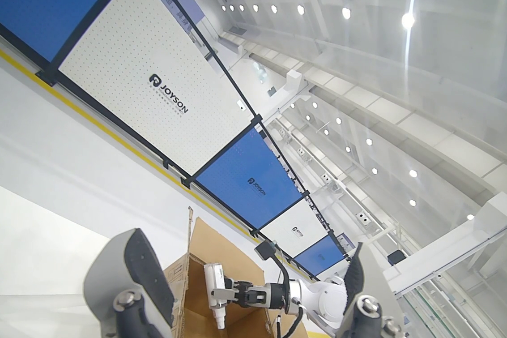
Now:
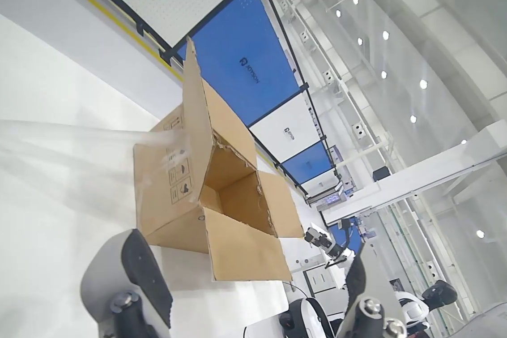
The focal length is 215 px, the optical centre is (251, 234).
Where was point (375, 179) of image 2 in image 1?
[391, 263]
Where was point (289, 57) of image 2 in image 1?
[288, 171]
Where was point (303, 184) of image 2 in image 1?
[318, 275]
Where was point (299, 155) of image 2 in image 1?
[310, 249]
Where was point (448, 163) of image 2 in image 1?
[462, 239]
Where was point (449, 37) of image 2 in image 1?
[427, 132]
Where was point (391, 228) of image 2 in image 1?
[424, 312]
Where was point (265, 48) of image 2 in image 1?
[268, 168]
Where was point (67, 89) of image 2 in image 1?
[71, 258]
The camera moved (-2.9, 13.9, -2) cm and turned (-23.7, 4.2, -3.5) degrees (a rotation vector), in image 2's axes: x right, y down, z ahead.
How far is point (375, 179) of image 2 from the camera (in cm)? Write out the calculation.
Same point in image 1: (391, 263)
Lens distortion: small
With the camera's turn undone = (391, 263) rotated by (23.7, -4.2, 3.5) degrees = (373, 181)
Shift in x = 373 - 375 = -2 px, too small to triangulate
Depth: about 755.7 cm
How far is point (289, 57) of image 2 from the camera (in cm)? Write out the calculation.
Same point in image 1: (288, 171)
Lens distortion: too large to triangulate
Depth: about 247.1 cm
